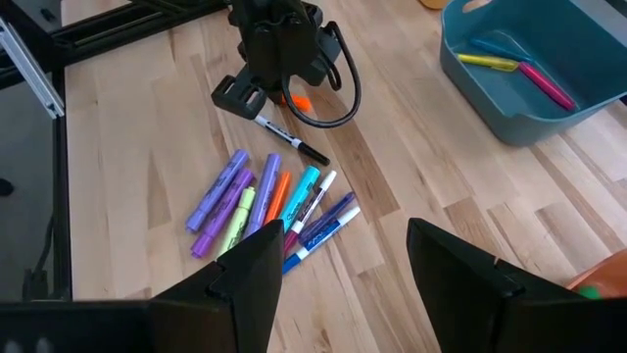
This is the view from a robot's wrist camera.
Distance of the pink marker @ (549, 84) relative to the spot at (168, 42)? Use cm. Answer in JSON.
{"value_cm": 58.9}
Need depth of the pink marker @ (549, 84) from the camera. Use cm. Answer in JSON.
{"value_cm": 41.2}
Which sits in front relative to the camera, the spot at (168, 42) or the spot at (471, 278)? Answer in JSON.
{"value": "spot at (471, 278)"}
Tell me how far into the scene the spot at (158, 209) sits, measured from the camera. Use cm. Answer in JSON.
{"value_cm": 41.4}
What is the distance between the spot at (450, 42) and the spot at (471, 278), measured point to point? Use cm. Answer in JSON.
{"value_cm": 46.9}
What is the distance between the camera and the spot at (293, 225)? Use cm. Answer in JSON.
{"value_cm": 37.3}
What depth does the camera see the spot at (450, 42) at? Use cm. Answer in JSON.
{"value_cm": 45.5}
